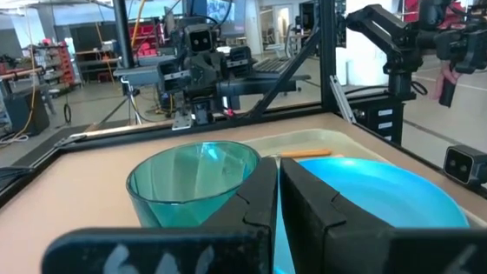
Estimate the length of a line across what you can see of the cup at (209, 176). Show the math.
Real size ≈ 9.0 cm
Endpoints: (133, 206), (259, 157)
Apparent size = √((259 − 133)² + (206 − 157)²) = 135 px
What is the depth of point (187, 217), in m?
0.166
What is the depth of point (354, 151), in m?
0.555
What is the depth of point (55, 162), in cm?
68.6
